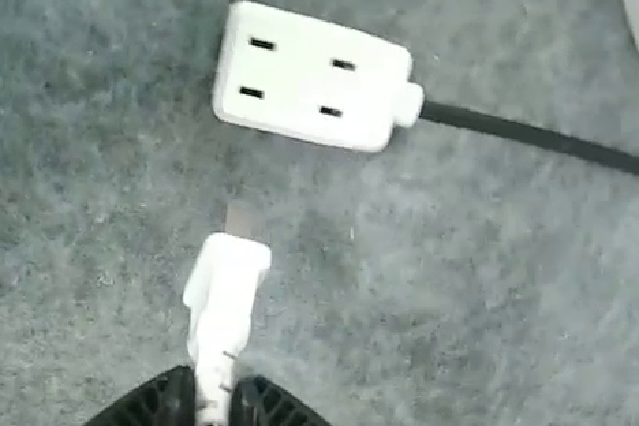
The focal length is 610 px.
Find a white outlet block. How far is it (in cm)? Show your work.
Pixel: (313, 74)
Edges: (218, 57), (420, 105)
Span in the image = √((420 − 218)² + (105 − 57)²) = 208 px
True span ≈ 5.7 cm
Distance from the camera = focal length × true span ÷ span in the image = 610 × 5.7 ÷ 208 = 16.7 cm
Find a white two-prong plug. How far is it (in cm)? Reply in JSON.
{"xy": [228, 292], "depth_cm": 14.1}
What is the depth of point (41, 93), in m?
0.179
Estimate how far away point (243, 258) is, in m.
0.144
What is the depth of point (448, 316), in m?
0.212
